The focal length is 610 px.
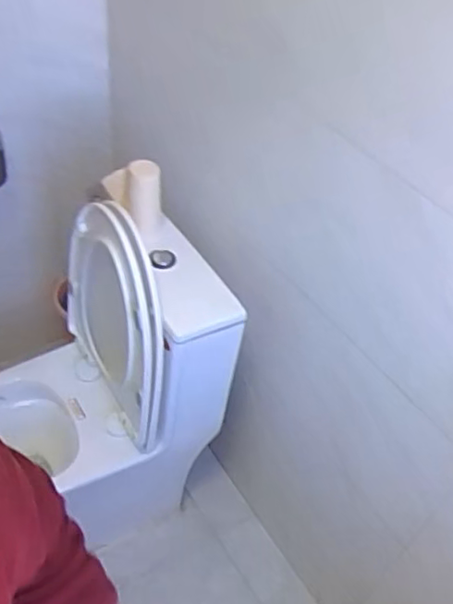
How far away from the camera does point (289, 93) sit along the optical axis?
49.13 inches

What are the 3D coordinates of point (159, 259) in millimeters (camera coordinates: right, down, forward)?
(-130, -80, 1179)

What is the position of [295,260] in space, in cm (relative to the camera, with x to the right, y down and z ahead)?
(13.6, -7.9, 123.8)

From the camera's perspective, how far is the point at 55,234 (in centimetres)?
159.9

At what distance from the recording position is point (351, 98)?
1.076 metres

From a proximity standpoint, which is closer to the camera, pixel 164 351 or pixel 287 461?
pixel 164 351

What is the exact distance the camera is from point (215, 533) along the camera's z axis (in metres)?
1.565

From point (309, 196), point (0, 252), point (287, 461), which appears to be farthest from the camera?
point (0, 252)

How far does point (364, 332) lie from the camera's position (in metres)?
1.081

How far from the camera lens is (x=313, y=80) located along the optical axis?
3.846ft

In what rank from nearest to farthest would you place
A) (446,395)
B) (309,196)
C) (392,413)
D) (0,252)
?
(446,395) → (392,413) → (309,196) → (0,252)

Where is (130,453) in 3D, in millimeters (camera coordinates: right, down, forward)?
(-202, 322, 1259)

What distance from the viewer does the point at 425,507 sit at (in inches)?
40.80

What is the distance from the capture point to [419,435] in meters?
0.991

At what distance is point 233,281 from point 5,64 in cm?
66.6

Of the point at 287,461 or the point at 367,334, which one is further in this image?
the point at 287,461

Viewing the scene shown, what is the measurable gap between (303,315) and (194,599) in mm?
779

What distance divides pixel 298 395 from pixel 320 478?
0.195m

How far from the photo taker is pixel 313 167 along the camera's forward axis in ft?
3.954

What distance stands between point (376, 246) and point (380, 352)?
0.178 m

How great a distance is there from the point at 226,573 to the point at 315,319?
74.3cm

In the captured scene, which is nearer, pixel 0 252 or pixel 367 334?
pixel 367 334

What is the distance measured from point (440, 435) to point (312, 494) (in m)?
0.503
